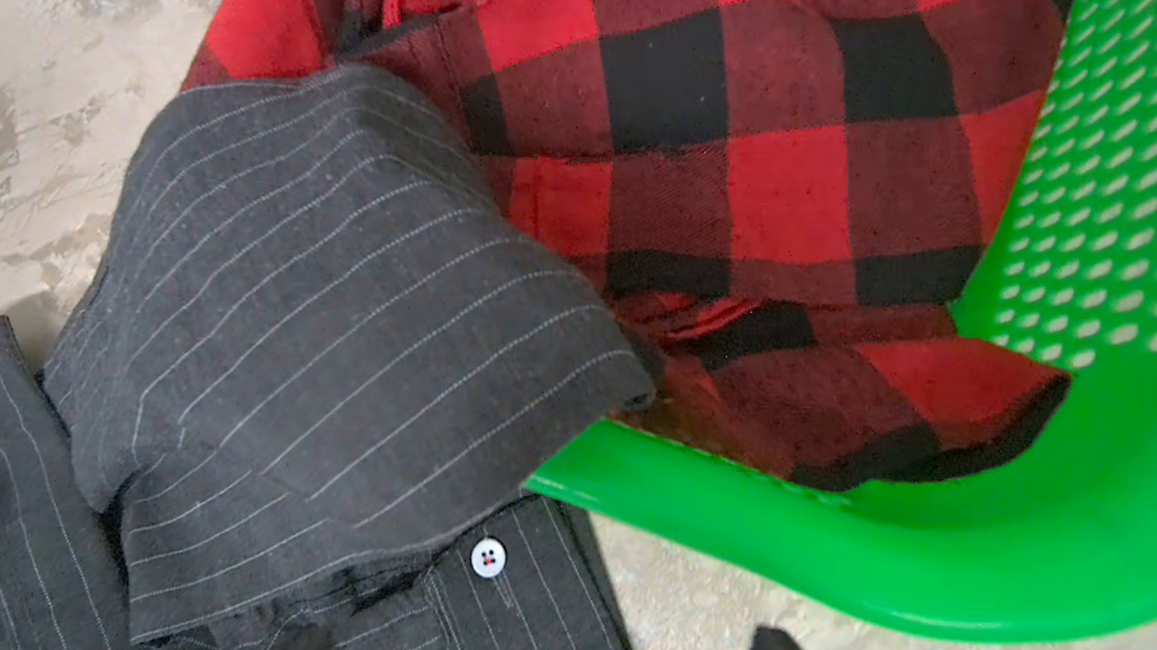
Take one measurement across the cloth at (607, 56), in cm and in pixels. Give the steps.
Actual span ≈ 25.9 cm
Edge pixels: (214, 20), (1042, 97)
Span in the image = √((1042 - 214)² + (97 - 20)²) = 832 px
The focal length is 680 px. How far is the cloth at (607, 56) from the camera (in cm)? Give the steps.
Distance = focal length · actual span / span in the image = 680 · 25.9 / 832 = 21.2 cm
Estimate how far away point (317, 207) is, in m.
0.176
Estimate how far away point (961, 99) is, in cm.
21.0
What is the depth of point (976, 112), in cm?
20.9
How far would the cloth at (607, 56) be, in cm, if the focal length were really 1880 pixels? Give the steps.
Distance = focal length · actual span / span in the image = 1880 · 25.9 / 832 = 58.5 cm
